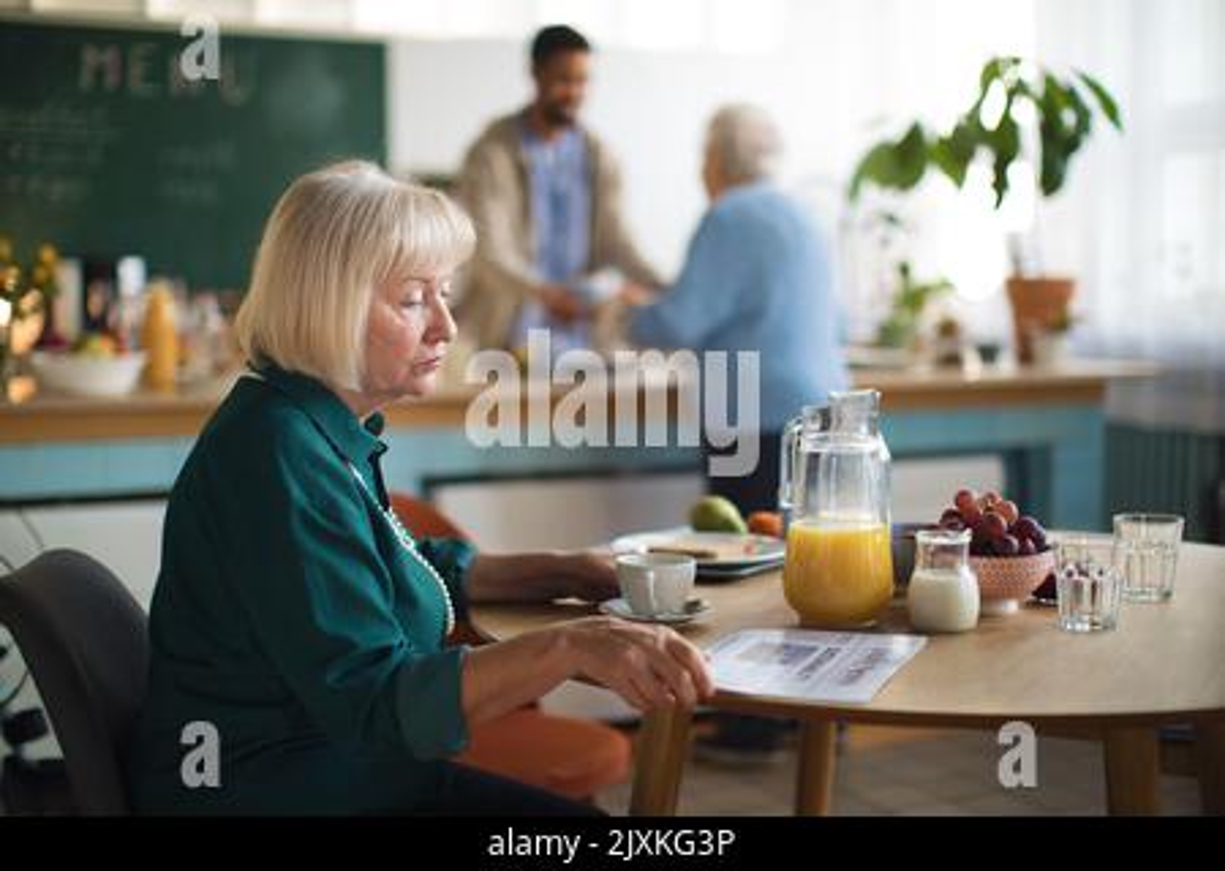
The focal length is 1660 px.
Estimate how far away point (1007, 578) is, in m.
1.757
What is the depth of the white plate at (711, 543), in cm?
207.6
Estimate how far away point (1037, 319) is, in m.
4.191
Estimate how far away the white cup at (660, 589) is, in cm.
169.4
